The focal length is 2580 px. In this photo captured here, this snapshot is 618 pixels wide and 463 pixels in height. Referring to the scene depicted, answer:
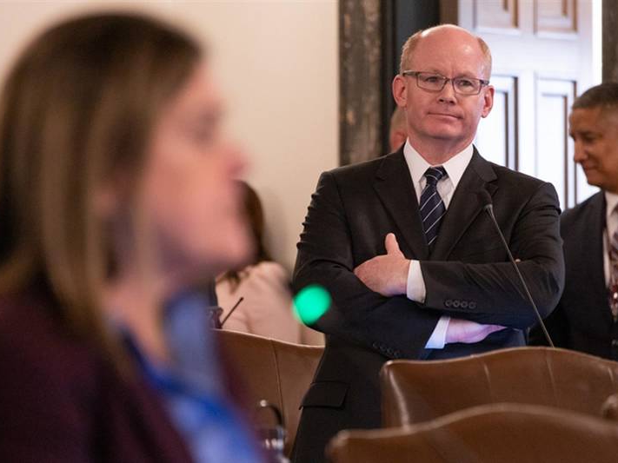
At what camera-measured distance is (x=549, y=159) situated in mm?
11908

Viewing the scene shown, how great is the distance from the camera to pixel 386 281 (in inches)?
268

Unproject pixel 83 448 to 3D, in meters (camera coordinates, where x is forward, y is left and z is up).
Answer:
(2.06, 0.18, -0.17)

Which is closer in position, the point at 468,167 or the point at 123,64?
the point at 123,64

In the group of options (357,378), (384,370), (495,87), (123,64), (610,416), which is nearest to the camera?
(123,64)

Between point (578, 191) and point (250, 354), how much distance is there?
499cm

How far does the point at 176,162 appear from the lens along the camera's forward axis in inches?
84.8

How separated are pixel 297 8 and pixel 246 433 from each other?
33.4 feet

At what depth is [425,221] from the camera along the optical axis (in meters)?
7.13

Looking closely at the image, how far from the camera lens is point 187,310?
246 cm

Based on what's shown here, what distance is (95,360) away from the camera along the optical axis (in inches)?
82.9

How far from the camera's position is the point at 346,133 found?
12116 mm

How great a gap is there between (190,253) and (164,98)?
0.13m

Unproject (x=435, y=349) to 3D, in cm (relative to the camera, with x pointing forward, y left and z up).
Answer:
(694, -34, -32)

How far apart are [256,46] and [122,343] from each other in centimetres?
1054

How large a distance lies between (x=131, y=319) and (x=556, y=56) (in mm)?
9843

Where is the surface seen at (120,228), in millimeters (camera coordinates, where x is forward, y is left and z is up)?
(2134, 156, 3)

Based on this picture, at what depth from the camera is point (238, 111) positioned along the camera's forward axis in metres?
12.6

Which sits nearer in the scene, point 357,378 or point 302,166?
point 357,378

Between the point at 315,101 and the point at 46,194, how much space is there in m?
10.4

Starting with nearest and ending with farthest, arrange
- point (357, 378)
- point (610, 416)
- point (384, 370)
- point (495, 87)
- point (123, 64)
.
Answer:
point (123, 64) < point (610, 416) < point (384, 370) < point (357, 378) < point (495, 87)

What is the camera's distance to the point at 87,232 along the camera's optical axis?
207cm
